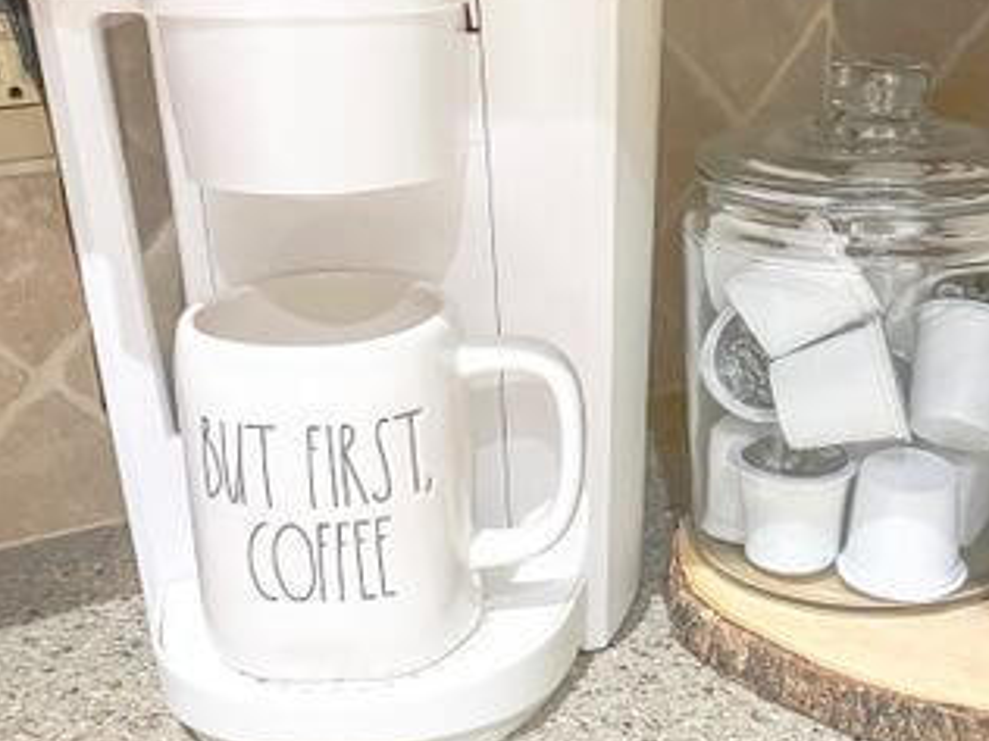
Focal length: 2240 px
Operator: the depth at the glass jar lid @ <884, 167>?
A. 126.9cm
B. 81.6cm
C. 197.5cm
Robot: B. 81.6cm
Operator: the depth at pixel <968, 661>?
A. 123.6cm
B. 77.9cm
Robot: B. 77.9cm
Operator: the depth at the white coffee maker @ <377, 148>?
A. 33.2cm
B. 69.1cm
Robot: B. 69.1cm
